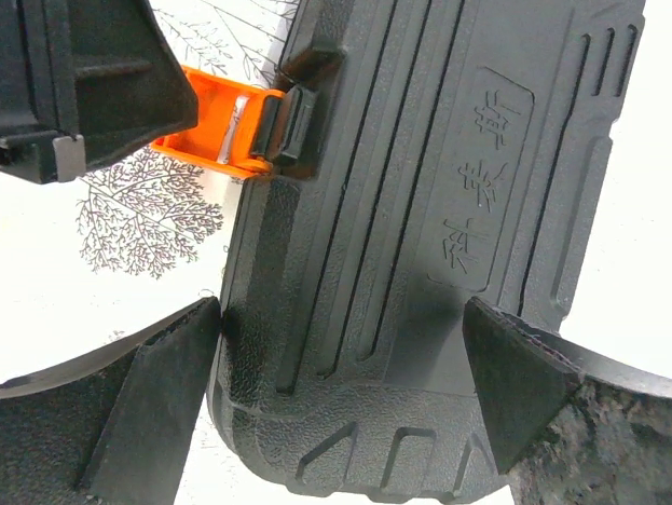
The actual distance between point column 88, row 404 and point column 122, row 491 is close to 25 millimeters.
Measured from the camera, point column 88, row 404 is 74 millimeters away.
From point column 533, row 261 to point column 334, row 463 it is 101 millimeters.
